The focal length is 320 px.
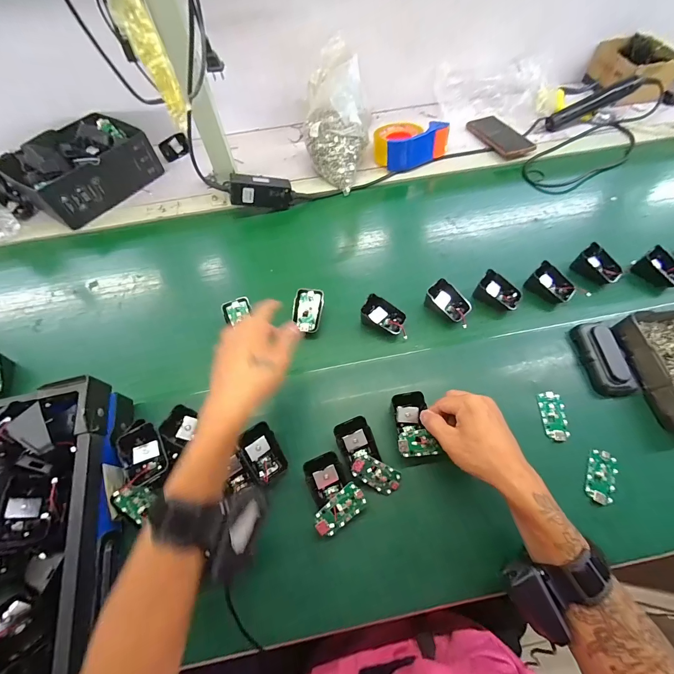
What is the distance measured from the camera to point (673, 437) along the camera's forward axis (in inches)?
16.40

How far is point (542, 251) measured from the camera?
57.6cm

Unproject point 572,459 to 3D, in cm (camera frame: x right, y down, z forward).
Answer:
(30.3, 15.7, 41.2)

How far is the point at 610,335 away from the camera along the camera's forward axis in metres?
0.463

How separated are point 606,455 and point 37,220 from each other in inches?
43.54

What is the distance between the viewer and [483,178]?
2.419 ft

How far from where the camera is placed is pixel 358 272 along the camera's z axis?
2.463 feet

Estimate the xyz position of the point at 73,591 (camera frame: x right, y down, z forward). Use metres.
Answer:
(-0.247, 0.239, 0.302)

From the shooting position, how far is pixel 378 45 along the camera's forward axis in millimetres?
785

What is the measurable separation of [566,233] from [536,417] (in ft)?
1.207

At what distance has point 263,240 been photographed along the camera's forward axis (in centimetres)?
70.0

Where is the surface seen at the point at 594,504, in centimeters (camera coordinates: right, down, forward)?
(31.4, 20.5, 39.1)

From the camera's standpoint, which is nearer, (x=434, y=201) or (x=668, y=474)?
(x=668, y=474)

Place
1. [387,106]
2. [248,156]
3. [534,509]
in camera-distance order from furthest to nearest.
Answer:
[387,106]
[248,156]
[534,509]

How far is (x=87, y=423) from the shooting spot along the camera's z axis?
36.3 centimetres

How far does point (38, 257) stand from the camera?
0.701 m

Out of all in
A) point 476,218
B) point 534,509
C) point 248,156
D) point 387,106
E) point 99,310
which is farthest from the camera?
point 387,106

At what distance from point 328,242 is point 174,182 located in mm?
370

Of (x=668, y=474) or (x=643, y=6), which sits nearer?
(x=668, y=474)

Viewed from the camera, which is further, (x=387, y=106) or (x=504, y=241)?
(x=387, y=106)

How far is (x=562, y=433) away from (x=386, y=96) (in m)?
0.874

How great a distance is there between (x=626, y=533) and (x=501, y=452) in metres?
0.208

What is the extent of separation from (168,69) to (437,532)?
50.1 cm
